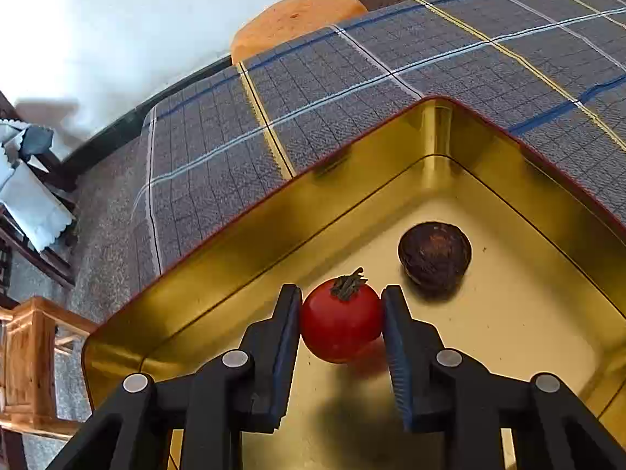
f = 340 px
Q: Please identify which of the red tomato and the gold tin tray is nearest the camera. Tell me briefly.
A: The red tomato sits closer.
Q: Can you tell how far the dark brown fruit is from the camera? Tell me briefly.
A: It's 14.3 centimeters away.
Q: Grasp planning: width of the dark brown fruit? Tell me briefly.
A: I'd estimate 3.4 centimeters.
